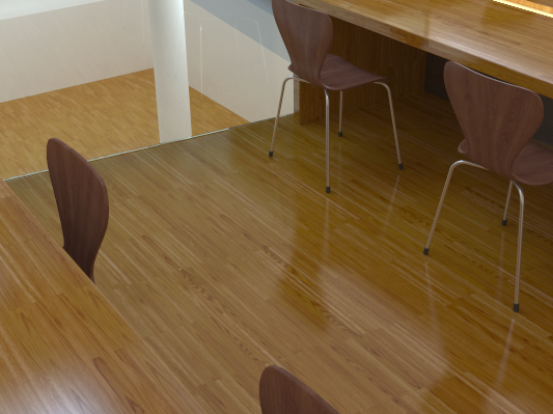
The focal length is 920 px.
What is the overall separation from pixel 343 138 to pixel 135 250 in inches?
48.2

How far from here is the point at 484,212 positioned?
3.41 meters

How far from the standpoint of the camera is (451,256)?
10.3ft

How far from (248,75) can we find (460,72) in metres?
1.48

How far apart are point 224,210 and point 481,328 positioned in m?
1.12

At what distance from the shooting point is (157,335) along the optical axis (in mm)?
2757

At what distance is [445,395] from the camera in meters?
2.50

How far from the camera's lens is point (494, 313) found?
2.84m

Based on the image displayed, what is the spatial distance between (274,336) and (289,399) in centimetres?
126

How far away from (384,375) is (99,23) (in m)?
1.89

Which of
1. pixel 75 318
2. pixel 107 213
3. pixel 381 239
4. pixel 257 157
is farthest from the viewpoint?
pixel 257 157

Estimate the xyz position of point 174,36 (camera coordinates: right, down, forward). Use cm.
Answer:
(-42, -71, 383)

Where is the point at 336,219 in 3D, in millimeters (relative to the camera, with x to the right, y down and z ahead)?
(219, 46, 3384)

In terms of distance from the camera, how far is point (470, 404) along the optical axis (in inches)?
97.2

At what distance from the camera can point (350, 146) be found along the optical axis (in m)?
3.95

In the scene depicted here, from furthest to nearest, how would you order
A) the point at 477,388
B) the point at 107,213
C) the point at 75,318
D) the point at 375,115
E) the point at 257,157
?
1. the point at 375,115
2. the point at 257,157
3. the point at 477,388
4. the point at 107,213
5. the point at 75,318

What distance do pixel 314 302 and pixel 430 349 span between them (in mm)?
406

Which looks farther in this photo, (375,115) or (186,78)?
(375,115)

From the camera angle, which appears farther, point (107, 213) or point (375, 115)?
point (375, 115)

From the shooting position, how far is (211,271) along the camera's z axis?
3.08 metres

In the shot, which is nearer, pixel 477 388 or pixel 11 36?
pixel 477 388

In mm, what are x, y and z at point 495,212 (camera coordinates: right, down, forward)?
(796, 19, 3412)

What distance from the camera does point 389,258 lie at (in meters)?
3.13
